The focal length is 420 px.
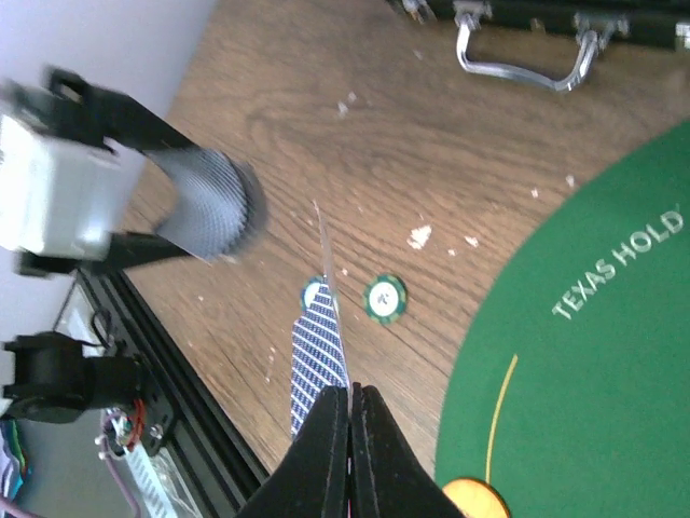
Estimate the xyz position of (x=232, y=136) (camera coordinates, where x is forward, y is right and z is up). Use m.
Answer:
(0.520, -0.137, 0.152)

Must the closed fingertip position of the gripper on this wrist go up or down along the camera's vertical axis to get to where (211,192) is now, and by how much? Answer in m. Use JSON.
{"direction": "up", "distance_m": 0.068}

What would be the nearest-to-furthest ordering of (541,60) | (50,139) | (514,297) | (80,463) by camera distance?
1. (50,139)
2. (514,297)
3. (541,60)
4. (80,463)

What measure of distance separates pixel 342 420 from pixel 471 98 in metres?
0.31

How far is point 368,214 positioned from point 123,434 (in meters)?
0.42

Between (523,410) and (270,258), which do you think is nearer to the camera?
(523,410)

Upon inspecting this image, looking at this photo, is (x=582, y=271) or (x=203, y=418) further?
(x=203, y=418)

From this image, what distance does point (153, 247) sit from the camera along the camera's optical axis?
0.23 m

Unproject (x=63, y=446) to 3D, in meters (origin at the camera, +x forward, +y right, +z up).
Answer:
(0.635, -0.427, -0.285)

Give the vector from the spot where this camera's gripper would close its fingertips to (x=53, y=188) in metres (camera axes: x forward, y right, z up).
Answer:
(0.053, -0.104, 0.059)

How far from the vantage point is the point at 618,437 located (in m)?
0.23

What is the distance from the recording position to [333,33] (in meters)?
0.44

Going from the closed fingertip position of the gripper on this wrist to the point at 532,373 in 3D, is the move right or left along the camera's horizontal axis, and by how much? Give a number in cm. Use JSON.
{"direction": "right", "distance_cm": 11.8}

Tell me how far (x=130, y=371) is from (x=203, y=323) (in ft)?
0.38

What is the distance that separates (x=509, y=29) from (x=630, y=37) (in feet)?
0.29

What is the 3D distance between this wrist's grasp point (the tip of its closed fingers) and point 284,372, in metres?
0.31

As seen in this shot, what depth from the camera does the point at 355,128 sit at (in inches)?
15.71

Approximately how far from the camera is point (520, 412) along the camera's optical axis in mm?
265

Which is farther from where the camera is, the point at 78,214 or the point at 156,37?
the point at 156,37

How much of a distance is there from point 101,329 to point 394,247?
0.51 meters

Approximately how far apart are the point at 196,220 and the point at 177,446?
0.36 meters

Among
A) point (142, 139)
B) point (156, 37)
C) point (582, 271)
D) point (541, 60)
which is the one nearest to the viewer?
point (142, 139)

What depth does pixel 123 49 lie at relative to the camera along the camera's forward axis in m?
0.62

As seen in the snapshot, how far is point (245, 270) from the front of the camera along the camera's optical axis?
17.98 inches

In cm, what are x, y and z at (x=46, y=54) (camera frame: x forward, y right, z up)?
(56.8, -40.4, 27.9)

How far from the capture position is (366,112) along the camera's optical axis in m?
0.39

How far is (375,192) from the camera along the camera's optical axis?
1.212 ft
